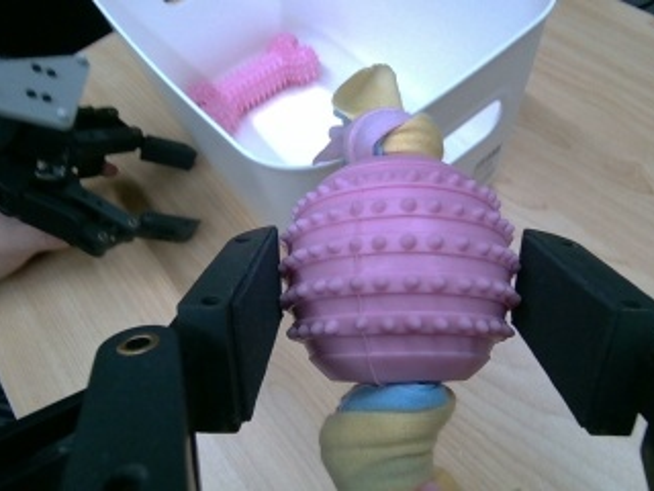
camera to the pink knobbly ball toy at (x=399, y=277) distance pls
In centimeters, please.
8.0 centimeters
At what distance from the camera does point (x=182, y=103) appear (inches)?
8.8 inches
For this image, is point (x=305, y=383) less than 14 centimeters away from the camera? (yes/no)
no
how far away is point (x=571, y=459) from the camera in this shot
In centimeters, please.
23.6 centimeters
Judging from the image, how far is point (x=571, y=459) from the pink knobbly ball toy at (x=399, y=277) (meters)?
0.228 meters
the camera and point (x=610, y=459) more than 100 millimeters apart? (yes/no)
yes
